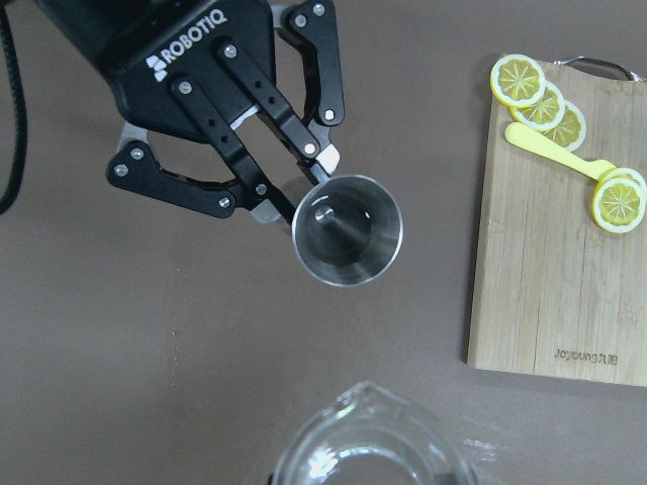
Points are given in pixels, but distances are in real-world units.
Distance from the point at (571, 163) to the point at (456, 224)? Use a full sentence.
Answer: The point at (456, 224) and the point at (571, 163) sit about 13.4 centimetres from each other.
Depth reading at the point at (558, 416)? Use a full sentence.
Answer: Measured from the camera, the point at (558, 416) is 48.7 centimetres away.
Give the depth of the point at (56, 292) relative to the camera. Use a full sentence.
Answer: The distance between the lens and the point at (56, 292) is 42.9 centimetres.
